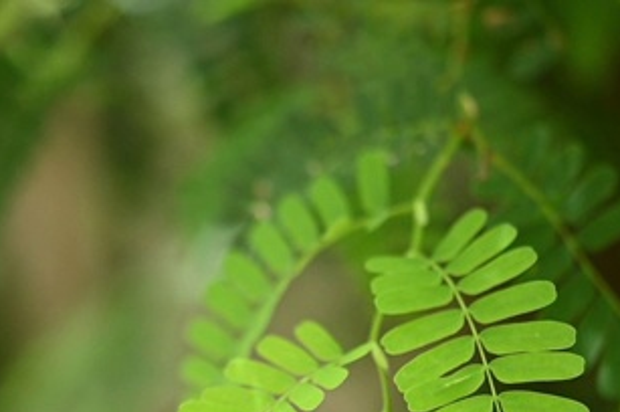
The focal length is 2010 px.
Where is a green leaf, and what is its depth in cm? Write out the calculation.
Location: (538, 368)
Endpoints: (489, 368), (582, 364)
Size in the image = √((582 − 489)² + (368 − 364)²) = 93 px
Actual size ≈ 1.2 cm
Depth = focal length × actual size ÷ size in the image = 2010 × 1.2 ÷ 93 = 25.9 cm
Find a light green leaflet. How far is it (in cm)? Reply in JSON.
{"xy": [491, 400], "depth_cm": 24.9}
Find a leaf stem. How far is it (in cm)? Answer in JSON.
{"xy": [552, 221], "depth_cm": 29.0}
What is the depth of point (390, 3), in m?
0.373
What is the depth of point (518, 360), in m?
0.251
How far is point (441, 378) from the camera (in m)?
0.249
